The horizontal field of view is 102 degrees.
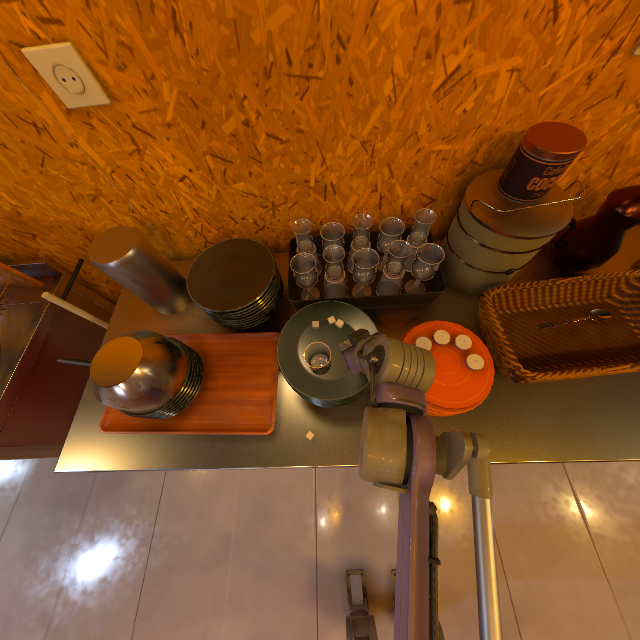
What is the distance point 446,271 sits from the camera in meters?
0.752

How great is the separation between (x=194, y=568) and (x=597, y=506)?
1902 mm

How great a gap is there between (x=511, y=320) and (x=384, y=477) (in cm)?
63.2

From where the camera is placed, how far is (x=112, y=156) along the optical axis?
23.41 inches

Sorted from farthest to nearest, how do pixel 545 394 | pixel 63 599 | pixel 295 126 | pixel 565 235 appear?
1. pixel 63 599
2. pixel 565 235
3. pixel 545 394
4. pixel 295 126

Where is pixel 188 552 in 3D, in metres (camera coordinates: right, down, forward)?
(-0.635, 1.123, 1.239)

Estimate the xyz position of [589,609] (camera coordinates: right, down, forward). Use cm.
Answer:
(110.1, 118.3, 104.8)

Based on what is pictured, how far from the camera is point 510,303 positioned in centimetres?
67.9

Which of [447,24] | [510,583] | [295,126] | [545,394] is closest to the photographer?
[447,24]

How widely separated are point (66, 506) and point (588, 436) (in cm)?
223.7

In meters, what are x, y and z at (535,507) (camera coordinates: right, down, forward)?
(1.011, 0.880, 1.203)

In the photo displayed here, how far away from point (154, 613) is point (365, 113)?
2035 mm

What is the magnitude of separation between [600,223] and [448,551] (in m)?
1.397

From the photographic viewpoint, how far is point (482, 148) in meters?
0.598

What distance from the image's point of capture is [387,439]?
0.270 metres

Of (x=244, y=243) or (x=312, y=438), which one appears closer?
(x=312, y=438)

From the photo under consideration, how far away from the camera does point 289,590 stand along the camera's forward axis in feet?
3.771

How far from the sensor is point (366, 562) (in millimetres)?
1169

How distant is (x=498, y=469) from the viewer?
1280 mm

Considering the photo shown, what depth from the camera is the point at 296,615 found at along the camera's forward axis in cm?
111.2

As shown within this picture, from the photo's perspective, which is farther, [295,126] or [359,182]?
[359,182]

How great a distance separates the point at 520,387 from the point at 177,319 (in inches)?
38.52

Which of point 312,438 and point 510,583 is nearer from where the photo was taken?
point 312,438
